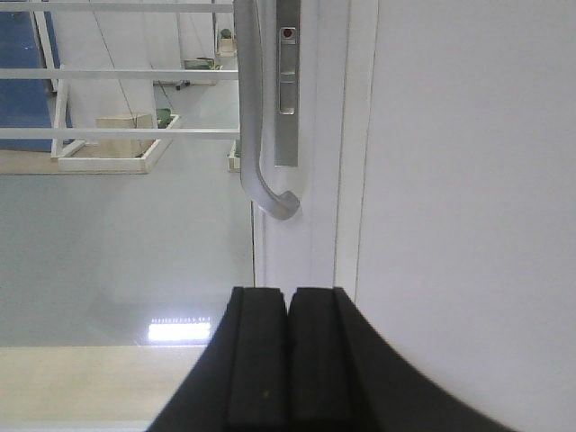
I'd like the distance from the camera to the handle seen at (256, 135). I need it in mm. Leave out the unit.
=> 467
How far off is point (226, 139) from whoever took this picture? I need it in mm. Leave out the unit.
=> 552
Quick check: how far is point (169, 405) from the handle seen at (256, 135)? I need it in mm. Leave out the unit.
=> 405
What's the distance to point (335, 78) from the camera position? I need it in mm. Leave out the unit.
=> 496
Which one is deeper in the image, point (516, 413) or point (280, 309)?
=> point (516, 413)
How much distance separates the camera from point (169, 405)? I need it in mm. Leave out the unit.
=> 75
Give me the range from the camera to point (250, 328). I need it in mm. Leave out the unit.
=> 95
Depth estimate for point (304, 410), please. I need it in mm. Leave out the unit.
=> 76
